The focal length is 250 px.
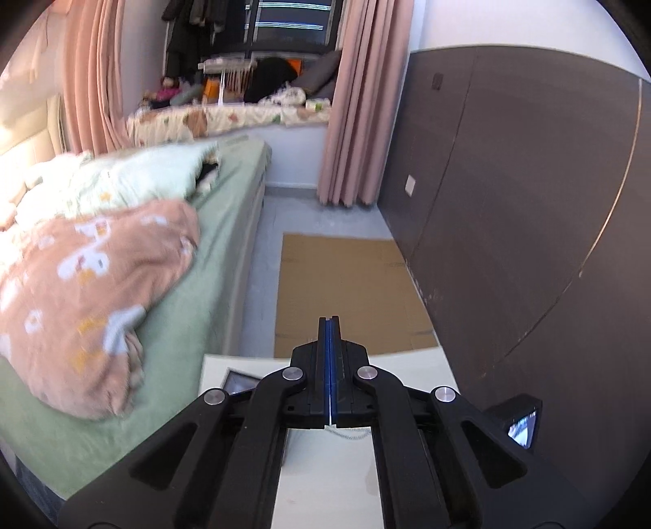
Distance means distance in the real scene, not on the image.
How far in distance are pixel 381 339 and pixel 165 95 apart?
257.7 centimetres

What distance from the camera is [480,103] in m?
0.69

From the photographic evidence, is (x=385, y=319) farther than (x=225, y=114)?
No

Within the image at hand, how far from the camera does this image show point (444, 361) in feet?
1.38

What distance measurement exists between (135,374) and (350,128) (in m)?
1.55

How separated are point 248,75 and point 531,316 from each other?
2.55 m

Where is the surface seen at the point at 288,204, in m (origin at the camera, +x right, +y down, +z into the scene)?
(-0.263, -0.400, 1.735)

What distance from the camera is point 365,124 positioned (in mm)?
1357

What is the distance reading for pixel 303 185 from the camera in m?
1.77

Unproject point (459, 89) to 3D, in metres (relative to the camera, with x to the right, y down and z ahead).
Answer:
(0.595, -0.761, 0.792)

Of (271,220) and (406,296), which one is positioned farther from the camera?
(271,220)

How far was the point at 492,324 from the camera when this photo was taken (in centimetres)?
68.7

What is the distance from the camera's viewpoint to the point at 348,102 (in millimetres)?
1271

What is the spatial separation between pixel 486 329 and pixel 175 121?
2.08 metres

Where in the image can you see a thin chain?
(350, 434)

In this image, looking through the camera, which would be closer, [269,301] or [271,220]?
[269,301]

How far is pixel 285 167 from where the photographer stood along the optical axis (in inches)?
65.44

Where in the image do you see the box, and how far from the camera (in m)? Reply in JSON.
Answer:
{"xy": [240, 383], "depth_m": 0.316}

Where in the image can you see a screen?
[523, 423]

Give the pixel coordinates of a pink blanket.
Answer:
(94, 293)

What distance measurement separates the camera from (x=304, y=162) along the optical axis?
1.65m
